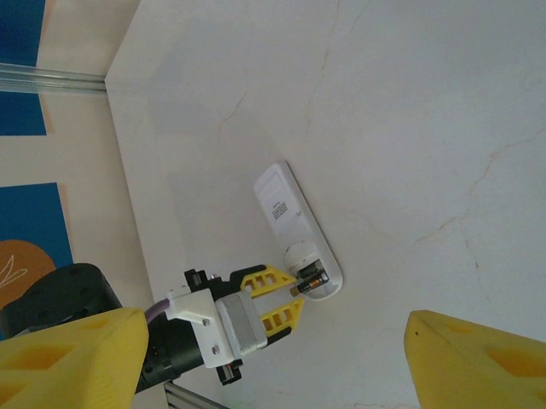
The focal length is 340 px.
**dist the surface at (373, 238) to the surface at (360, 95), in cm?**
12.2

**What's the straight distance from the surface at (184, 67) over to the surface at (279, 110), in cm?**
21.6

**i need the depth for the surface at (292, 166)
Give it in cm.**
35.2

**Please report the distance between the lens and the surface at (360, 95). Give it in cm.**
28.1

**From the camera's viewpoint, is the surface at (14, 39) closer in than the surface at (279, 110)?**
no

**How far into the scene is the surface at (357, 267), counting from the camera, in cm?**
30.8

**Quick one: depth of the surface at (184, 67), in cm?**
48.9

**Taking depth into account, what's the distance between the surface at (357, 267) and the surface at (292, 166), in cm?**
12.2

